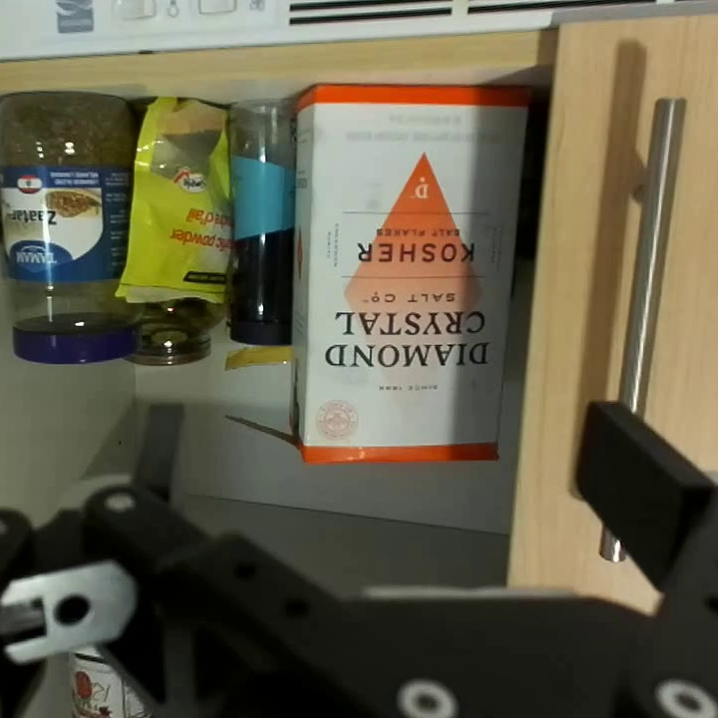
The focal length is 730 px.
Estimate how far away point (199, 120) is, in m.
0.501
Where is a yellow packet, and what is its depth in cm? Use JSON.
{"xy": [181, 200], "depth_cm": 50.7}
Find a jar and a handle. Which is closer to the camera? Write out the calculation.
Jar: pixel (62, 131), depth ≈ 46.7 cm
Handle: pixel (669, 108), depth ≈ 29.8 cm
Compare the depths: 29.8 < 46.7
Closer: handle
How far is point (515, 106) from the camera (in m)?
0.411
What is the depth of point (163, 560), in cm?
9.6
